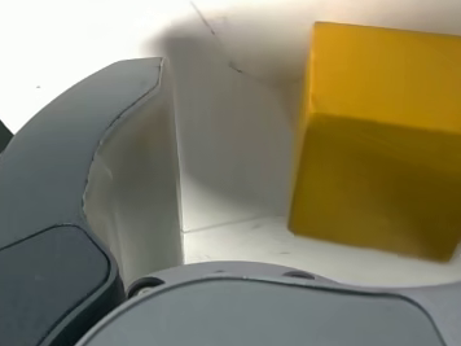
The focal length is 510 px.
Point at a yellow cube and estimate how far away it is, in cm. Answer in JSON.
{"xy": [398, 135], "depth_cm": 10.1}
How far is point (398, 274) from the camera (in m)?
0.18
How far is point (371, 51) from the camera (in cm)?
12.1
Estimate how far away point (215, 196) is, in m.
0.19
